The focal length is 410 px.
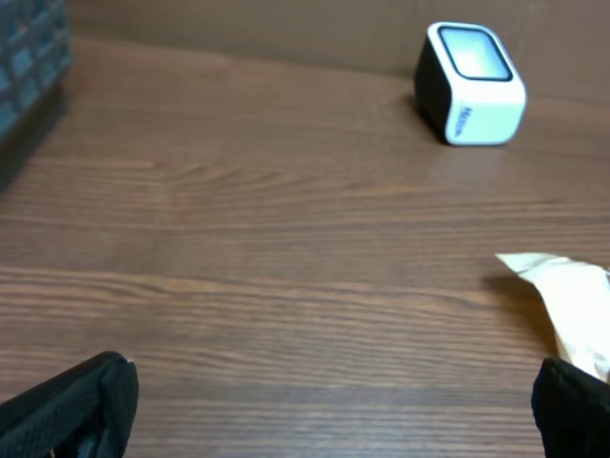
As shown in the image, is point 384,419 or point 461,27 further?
point 461,27

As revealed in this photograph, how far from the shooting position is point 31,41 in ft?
0.989

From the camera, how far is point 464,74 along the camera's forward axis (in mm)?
409

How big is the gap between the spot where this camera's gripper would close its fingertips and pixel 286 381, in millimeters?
135

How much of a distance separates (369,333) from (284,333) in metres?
0.051

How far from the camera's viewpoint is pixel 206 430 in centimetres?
19.8

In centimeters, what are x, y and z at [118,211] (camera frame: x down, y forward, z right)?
(-1.2, 30.3, -13.2)

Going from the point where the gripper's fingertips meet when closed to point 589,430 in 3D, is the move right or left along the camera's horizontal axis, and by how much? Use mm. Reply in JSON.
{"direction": "right", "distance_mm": 48}

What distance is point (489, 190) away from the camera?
37.9 centimetres

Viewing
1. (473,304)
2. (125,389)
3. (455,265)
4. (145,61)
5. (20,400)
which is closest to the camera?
(20,400)

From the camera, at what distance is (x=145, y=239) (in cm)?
28.6

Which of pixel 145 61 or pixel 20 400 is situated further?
pixel 145 61

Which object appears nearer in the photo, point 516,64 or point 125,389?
point 125,389

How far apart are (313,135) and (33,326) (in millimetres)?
283

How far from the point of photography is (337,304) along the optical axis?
0.261m

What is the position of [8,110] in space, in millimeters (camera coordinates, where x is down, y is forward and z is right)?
(-78, 283, -195)

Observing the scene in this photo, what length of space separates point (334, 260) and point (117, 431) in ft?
0.681

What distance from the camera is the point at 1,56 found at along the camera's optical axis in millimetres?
269

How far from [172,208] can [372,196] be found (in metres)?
0.161

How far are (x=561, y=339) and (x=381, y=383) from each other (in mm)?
113

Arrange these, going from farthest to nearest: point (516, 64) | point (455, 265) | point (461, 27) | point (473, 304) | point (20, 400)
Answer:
1. point (516, 64)
2. point (461, 27)
3. point (455, 265)
4. point (473, 304)
5. point (20, 400)

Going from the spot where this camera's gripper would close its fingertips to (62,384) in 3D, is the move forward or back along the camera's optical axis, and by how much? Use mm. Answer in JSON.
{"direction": "back", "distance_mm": 17}

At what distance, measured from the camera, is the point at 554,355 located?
0.816 feet

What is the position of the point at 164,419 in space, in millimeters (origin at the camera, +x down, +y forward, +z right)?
(91, 201, -67)

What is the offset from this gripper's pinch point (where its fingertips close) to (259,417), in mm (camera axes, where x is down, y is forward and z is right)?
(59, 110, -27)

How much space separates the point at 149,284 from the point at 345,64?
41.8cm

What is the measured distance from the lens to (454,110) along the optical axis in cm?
40.5
